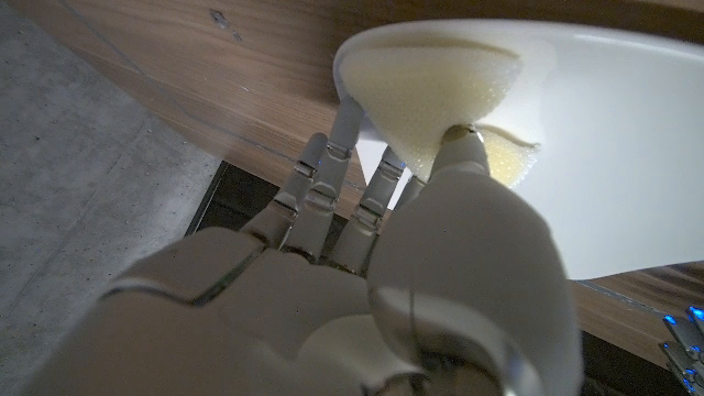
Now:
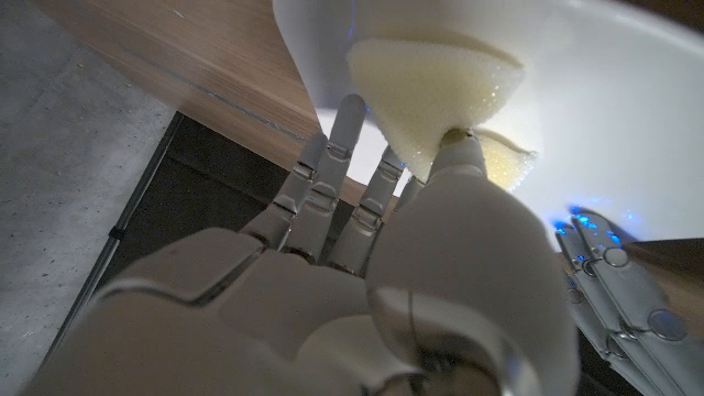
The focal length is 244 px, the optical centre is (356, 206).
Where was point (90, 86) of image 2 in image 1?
[156, 147]
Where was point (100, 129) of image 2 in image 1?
[161, 181]
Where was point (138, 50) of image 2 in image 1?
[212, 121]
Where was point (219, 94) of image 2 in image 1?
[276, 150]
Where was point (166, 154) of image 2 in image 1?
[212, 199]
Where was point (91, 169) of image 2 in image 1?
[152, 217]
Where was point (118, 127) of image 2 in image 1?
[174, 178]
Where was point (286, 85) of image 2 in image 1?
hidden
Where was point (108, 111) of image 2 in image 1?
[167, 166]
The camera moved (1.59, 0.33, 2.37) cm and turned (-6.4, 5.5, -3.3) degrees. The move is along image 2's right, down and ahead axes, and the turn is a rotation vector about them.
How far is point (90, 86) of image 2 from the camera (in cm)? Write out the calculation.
Match in image 1: (156, 147)
Lens distortion: small, but non-square pixels can throw off triangulation
Depth: about 51.9 cm
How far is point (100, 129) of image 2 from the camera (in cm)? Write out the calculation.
Match in image 1: (161, 181)
Lens distortion: small
With the camera's turn undone = (161, 181) rotated by (6.4, -5.5, 3.3) degrees = (117, 136)
Parallax in x = 117 - 100 = 17 px
Pixels from centre = 117 - 356 = -239 px
Depth = (focal length * move right - pixels from centre * move ahead) / parallax = (244 * 1.59 - (-239) * 2.37) / 17 = (387.96 - (-566.43)) / 17 = 954.39 / 17 = 56.1 cm
